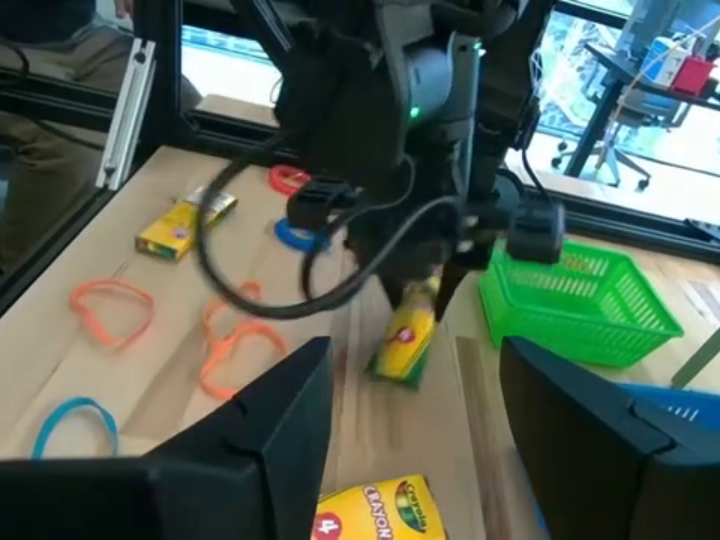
Tell me how far into the scene the packet at x=404, y=341 sits, measured from the camera. (Unit: mm)
339
What is the distance between the camera and the spot at pixel x=611, y=396? (Unit: mm)
72
how far away is the spot at pixel x=60, y=371 from the camera in this shot
(Unit: mm)
301
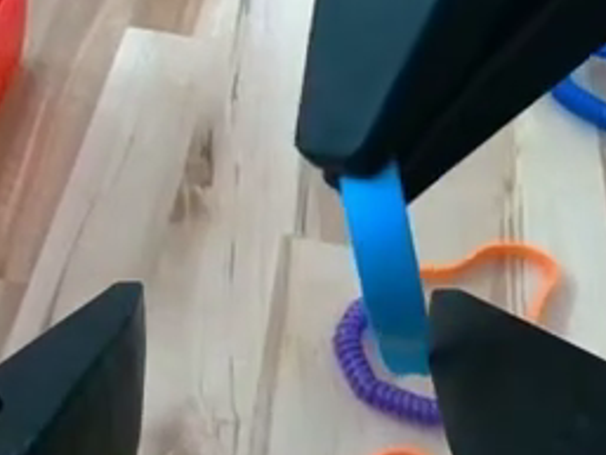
Tell me how far into the scene the spot at pixel x=90, y=60 sits, measured from the camera. (Unit: mm)
339
What is the distance between the camera and the spot at pixel x=281, y=88? (Unit: mm)
345
how far away is the spot at pixel x=597, y=418 from the camera in this shot
(Unit: mm)
72
